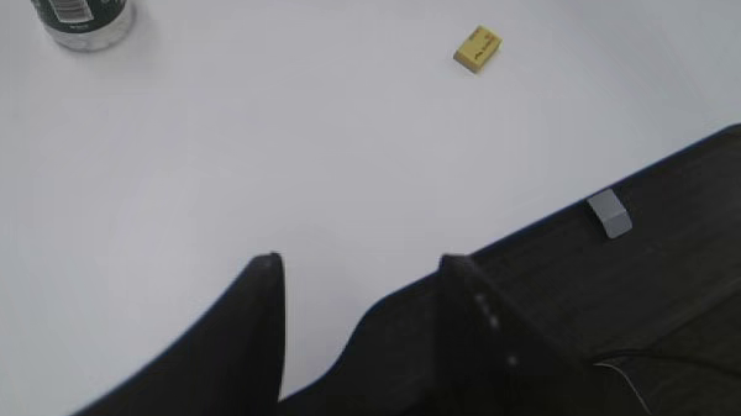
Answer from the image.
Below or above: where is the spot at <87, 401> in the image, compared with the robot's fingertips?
Below
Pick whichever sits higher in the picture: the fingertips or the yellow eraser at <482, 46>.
The yellow eraser at <482, 46>
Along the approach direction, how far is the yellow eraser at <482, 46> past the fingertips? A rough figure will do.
0.34 meters
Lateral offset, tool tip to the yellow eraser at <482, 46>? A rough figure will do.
Right: 0.10 meters
